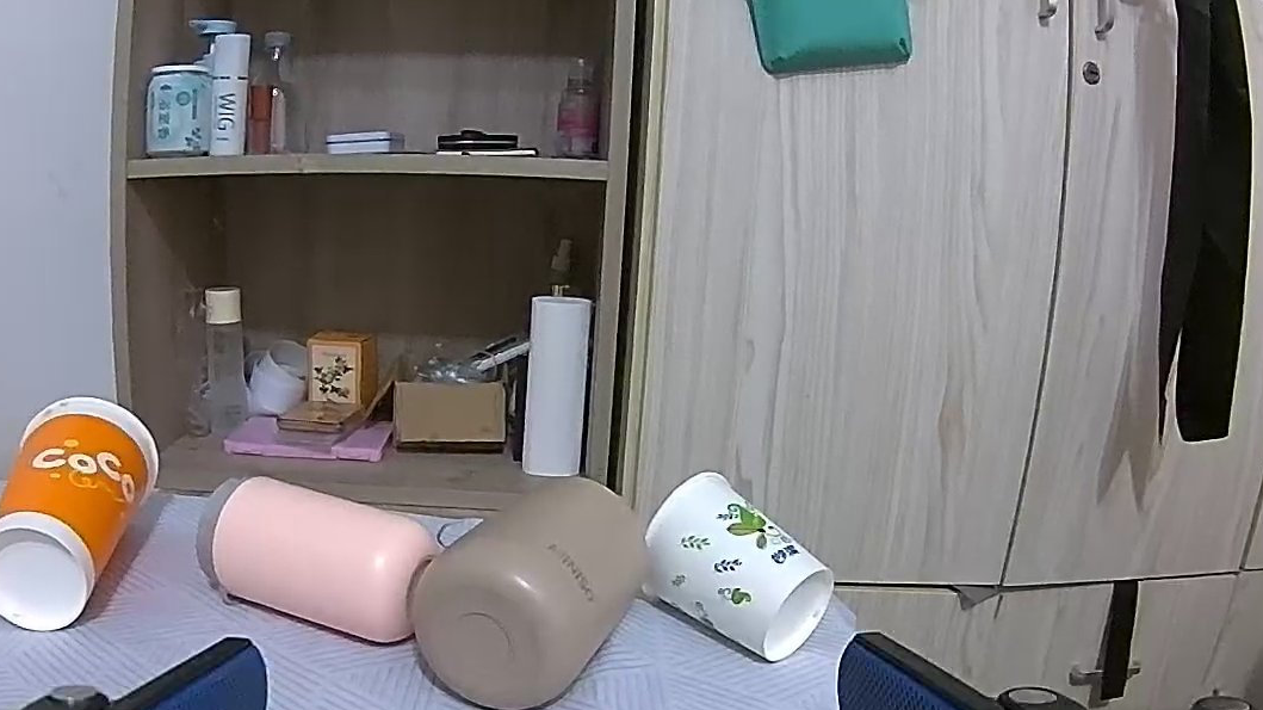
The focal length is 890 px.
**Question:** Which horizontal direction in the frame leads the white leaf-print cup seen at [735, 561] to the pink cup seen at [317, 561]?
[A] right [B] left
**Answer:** [B]

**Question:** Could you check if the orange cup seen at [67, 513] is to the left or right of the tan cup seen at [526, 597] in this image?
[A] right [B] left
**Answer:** [B]

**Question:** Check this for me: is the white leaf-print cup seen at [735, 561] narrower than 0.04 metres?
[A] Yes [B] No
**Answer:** [B]

